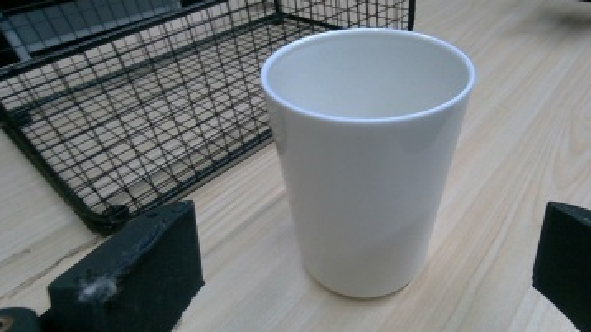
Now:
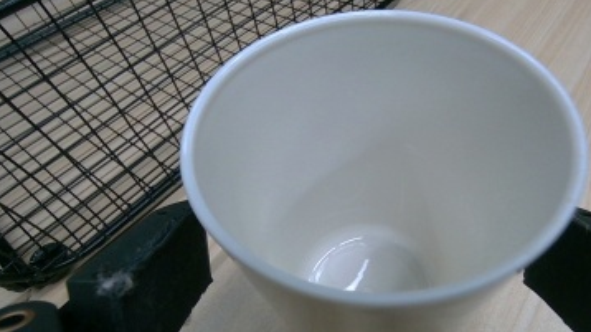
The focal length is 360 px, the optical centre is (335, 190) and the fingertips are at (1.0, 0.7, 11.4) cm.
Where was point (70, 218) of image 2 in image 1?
[132, 187]
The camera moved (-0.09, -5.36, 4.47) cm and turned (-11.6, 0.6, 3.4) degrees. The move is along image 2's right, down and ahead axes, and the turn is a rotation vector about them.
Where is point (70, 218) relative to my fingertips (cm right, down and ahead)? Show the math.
Match in image 1: (132, 187)
Lens distortion: small
Without the rotation = (132, 187) rotated by (11.6, -0.6, -3.4) degrees = (121, 125)
Disparity in y = 125 − 218 = -93 px
Pixels from centre = 125 − 190 = -65 px
Depth = (focal length × move down − pixels from centre × move ahead) ÷ disparity = (360 × (-5.36) − (-65) × 4.47) ÷ (-93) = (-1929.6 − (-290.55)) ÷ (-93) = -1639.05 ÷ (-93) = 17.6 cm
Right of the camera = (x − centre x) × depth ÷ focal length = (70 − 335) × 17.6 ÷ 360 = -13.0 cm
Down from the camera = (y − centre y) × depth ÷ focal length = (218 − 190) × 17.6 ÷ 360 = 1.4 cm
Offset = (right, down, depth) − fingertips = (-13.0, 1.4, 17.6) − (1.0, 0.7, 11.4) = (-14.0, 0.7, 6.2) cm
Would closing now pinch that exact spot? no
